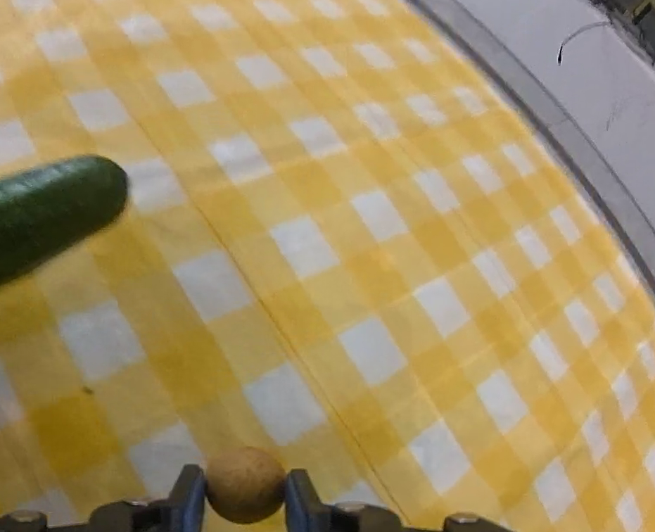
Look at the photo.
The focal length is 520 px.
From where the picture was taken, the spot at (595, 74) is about 131 centimeters away.
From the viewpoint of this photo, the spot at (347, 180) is 30 centimeters away.
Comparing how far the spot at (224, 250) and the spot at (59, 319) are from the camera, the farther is the spot at (224, 250).
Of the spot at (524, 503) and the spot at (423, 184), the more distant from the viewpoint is the spot at (423, 184).
